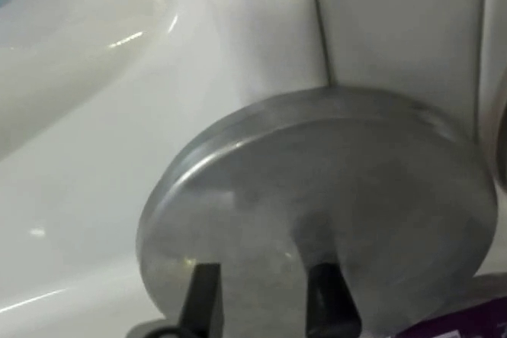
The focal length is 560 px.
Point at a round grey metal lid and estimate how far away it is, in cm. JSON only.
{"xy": [329, 185], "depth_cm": 20.7}
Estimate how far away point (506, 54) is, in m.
0.205
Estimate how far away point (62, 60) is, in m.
0.371
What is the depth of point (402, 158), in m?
0.203
